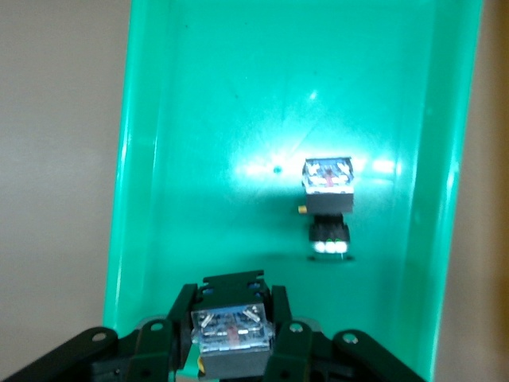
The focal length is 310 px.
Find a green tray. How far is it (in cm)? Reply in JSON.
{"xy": [198, 119], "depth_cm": 25.6}
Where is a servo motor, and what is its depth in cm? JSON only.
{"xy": [328, 200], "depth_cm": 21.5}
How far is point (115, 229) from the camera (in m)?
0.24
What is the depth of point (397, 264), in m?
0.24
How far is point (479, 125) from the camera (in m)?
0.23
